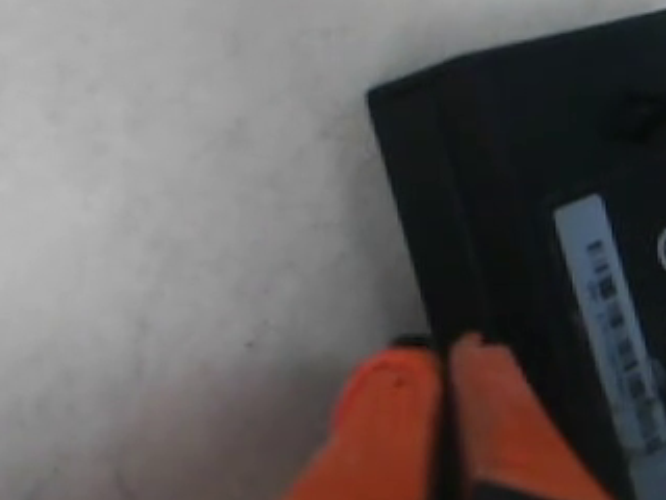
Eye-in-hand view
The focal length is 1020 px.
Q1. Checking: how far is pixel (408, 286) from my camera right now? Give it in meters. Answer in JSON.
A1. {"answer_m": 0.14}

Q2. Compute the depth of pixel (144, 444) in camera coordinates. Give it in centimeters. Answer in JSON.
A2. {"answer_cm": 12}

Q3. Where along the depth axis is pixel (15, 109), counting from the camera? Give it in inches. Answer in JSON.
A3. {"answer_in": 5}

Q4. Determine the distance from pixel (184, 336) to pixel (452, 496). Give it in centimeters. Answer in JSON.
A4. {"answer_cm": 4}

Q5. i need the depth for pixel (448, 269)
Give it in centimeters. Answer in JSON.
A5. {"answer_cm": 13}

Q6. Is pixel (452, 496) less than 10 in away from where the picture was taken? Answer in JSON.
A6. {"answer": true}

